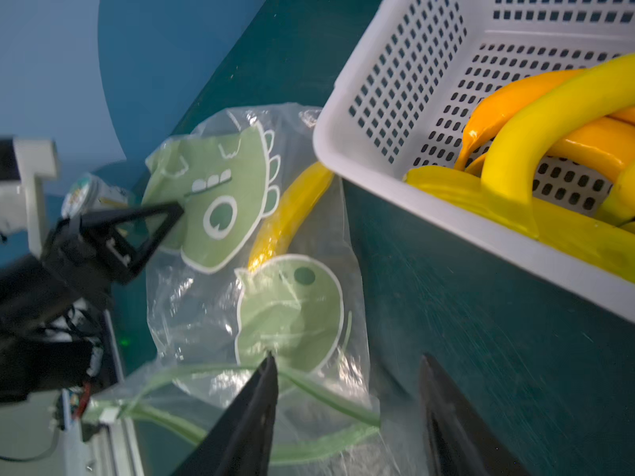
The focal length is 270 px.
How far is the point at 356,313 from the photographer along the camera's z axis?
264 millimetres

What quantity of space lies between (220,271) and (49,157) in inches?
6.07

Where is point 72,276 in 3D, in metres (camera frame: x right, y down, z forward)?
(-0.206, 0.030, 0.247)

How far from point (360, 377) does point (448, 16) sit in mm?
332

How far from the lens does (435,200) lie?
0.14 metres

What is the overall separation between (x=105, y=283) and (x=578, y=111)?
0.39 meters

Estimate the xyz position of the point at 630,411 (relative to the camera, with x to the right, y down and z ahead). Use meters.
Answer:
(0.202, 0.104, 0.158)

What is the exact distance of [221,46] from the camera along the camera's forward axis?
605mm

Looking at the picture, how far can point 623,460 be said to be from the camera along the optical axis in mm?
154

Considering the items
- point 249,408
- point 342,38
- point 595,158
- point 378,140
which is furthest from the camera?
point 342,38

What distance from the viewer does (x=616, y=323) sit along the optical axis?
0.560ft

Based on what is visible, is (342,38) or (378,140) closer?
(378,140)

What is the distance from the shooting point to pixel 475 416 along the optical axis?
0.07m

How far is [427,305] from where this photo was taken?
0.24 metres

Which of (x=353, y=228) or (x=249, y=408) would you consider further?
(x=353, y=228)

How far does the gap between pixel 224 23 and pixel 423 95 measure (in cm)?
54.3

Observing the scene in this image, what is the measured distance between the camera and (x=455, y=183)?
0.19 metres
